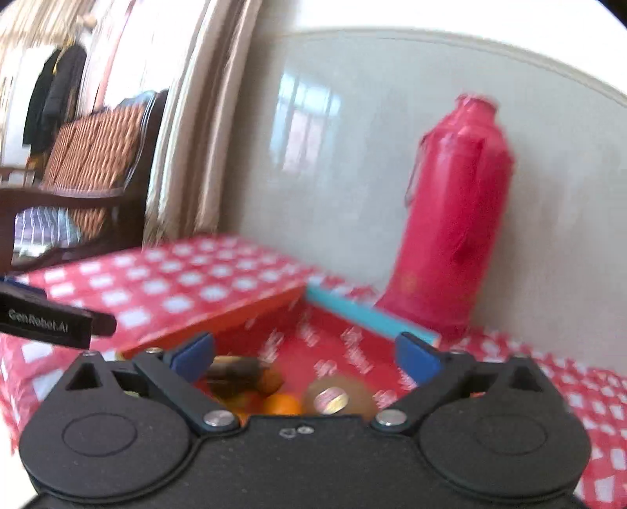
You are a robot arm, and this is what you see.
depth from camera for point (359, 162)
No need to be exact. Answer in a sentence. The range from the camera to point (359, 162) is 55 centimetres.
How far does the camera sit from point (341, 202)? No need to be exact. Answer in a sentence. The distance from the camera to point (341, 202) is 58 centimetres.
Estimate the camera's range to point (390, 383). No need to be exact. Answer in a sentence. The camera is separated from point (390, 383) by 28 centimetres.
Need depth of point (204, 214) from the camera. No need to be exact. Answer in a sentence. The distance from the camera to point (204, 214) is 68 centimetres.
